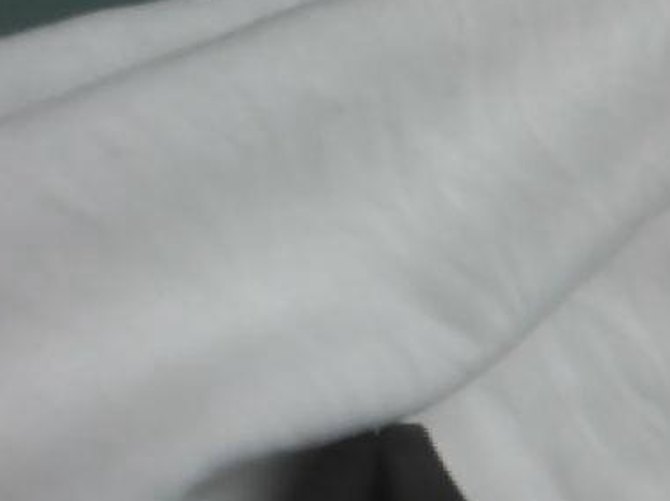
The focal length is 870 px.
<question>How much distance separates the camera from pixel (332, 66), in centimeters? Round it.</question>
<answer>13</answer>
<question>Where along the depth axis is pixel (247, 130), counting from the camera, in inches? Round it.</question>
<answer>5</answer>
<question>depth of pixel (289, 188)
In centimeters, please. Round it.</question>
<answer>12</answer>
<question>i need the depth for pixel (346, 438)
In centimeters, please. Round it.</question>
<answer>11</answer>
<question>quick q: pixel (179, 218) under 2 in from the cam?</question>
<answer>no</answer>
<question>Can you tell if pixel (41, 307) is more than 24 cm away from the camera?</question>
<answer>no</answer>
